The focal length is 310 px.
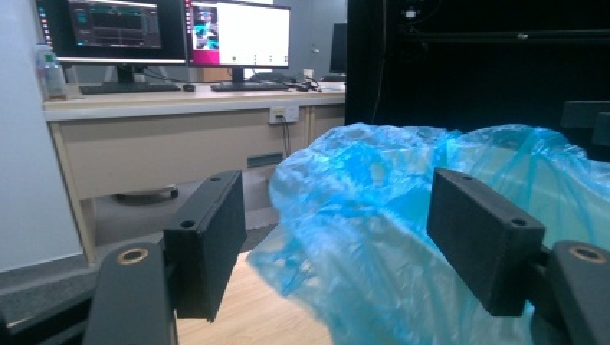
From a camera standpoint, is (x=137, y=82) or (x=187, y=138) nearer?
(x=187, y=138)

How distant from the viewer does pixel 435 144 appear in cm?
25.7

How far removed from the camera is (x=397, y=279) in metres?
0.12

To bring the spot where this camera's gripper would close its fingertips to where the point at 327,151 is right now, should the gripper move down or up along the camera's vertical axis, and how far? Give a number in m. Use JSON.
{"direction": "up", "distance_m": 0.023}

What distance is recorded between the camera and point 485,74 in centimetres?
126.1

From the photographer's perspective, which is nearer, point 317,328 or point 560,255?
point 560,255

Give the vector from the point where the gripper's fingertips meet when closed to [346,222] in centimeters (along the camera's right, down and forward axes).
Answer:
(0.9, 1.5, 2.8)

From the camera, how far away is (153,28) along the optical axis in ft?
5.09

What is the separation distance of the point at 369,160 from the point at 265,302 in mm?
358

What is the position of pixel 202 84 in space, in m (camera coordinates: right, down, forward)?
(-0.599, -0.513, 1.802)

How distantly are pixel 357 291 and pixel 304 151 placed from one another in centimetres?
12.5

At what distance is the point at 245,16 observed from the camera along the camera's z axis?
172.7cm

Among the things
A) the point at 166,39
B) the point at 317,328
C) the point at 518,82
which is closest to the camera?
the point at 317,328

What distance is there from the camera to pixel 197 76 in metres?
2.13

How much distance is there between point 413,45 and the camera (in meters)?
1.51

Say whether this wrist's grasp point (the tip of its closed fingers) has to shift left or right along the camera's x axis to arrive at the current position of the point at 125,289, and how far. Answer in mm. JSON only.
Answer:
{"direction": "left", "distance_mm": 42}

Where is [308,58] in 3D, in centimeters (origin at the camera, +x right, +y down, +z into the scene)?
(4.0, -166.0, 451.6)

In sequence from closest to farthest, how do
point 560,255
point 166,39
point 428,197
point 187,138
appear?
1. point 560,255
2. point 428,197
3. point 187,138
4. point 166,39

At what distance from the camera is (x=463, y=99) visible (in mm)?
1372

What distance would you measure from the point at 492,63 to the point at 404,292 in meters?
1.39

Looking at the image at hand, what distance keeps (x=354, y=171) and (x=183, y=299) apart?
147 mm

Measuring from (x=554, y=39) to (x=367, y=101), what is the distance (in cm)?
77.0

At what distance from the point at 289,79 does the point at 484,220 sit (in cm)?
205.1

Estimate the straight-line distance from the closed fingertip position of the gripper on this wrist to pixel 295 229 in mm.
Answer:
37

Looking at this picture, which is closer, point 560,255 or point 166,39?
point 560,255

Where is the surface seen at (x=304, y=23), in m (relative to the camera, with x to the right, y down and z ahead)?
(-0.021, -2.064, 4.307)

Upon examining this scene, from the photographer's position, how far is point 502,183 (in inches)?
9.54
